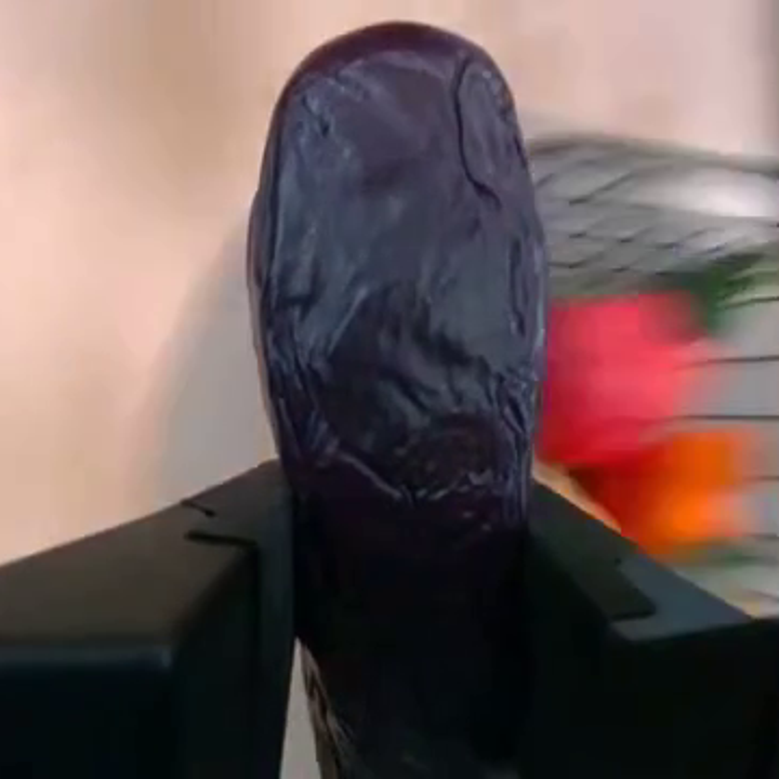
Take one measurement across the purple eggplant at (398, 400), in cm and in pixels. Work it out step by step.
True size ≈ 3.3 cm
Opposite edges: (267, 400), (539, 400)
Size in pixels = 539 - 267 = 272 px
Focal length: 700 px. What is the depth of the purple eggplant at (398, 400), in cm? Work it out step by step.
Distance from the camera = focal length · true size / size in pixels = 700 · 3.3 / 272 = 8.5 cm
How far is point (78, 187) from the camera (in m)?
0.279
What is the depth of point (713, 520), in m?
0.303
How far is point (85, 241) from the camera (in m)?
0.279
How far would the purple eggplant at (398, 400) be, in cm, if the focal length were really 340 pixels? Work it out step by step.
Distance from the camera = focal length · true size / size in pixels = 340 · 3.3 / 272 = 4.1 cm
